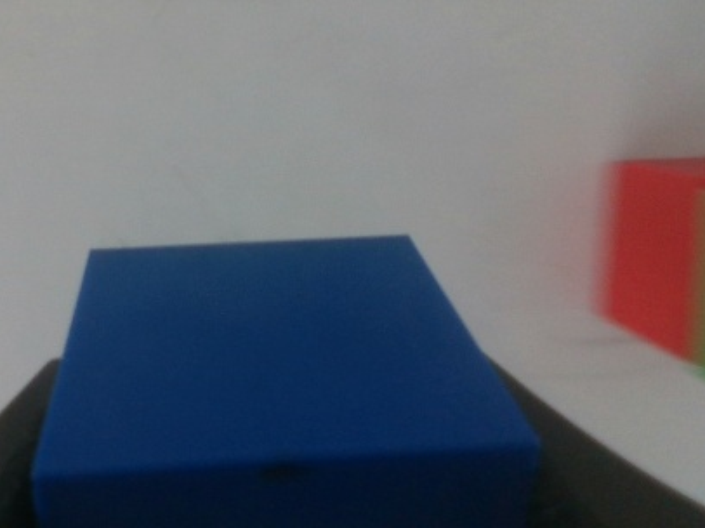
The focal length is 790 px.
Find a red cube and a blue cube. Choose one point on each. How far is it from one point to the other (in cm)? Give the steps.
Red cube: at (658, 249), depth ≈ 22.0 cm
Blue cube: at (280, 396), depth ≈ 9.6 cm
Gap across the image ≈ 11.1 cm
Depth gap = 22.0 - 9.6 = 12.4 cm
Straight-line distance = √(gap across the image² + depth gap²) = √(11.1² + 12.4²) = 16.6 cm
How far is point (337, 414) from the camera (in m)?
0.09
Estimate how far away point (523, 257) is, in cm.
24.4
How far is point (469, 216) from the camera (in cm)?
24.1
